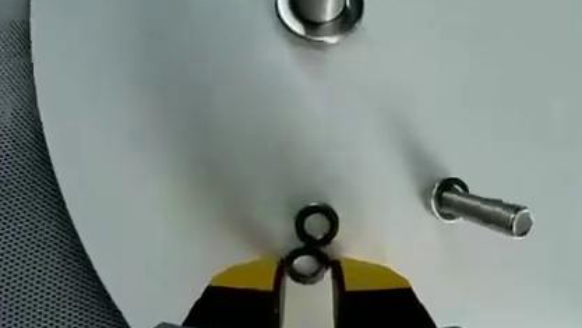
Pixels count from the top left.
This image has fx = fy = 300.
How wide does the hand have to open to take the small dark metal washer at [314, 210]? 18 mm
